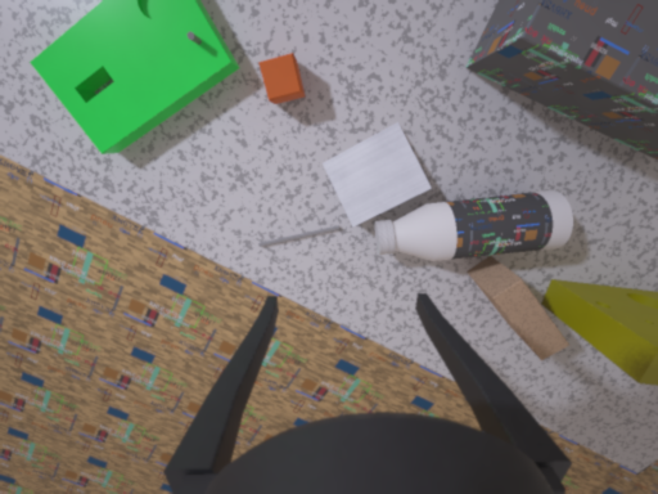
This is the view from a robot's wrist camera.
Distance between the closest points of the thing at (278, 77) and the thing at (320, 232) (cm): 11 cm
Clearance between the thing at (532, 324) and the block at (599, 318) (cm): 1 cm
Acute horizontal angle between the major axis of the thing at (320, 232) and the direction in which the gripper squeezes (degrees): 12 deg
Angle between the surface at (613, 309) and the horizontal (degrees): 89 deg
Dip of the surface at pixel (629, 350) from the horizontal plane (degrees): 90 deg
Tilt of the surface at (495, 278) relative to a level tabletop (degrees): 90 deg
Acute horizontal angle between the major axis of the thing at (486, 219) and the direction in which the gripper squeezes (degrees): 6 deg
